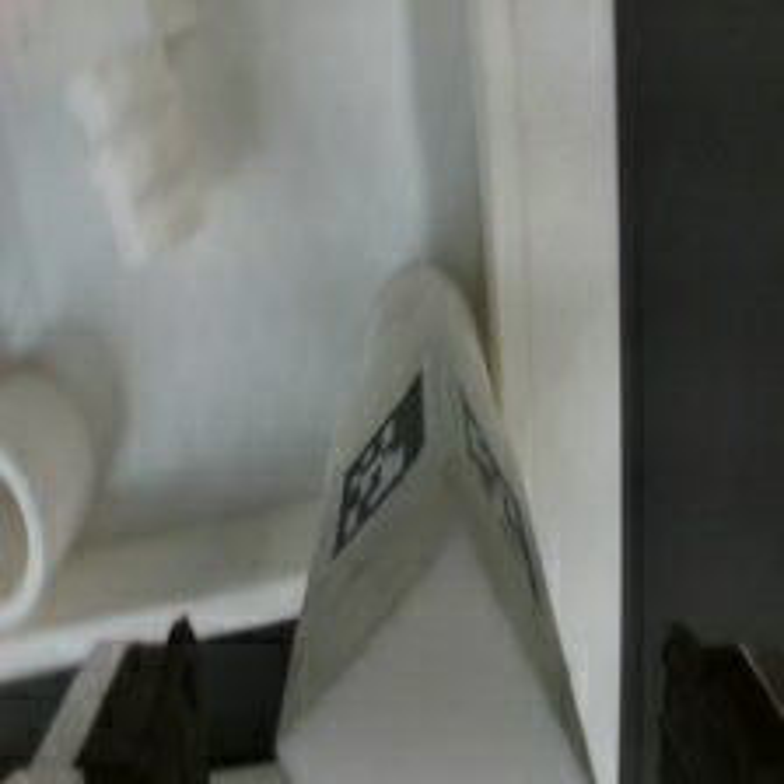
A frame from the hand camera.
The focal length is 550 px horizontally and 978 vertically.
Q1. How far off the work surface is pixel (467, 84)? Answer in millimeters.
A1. 0

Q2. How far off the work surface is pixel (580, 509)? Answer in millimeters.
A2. 30

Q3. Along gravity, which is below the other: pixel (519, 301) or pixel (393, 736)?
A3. pixel (519, 301)

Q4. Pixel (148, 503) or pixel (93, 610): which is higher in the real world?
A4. pixel (93, 610)

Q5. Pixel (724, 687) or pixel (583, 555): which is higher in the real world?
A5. pixel (724, 687)

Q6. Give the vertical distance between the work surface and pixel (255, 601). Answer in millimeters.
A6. 26

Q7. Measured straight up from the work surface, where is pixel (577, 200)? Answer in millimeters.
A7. 29

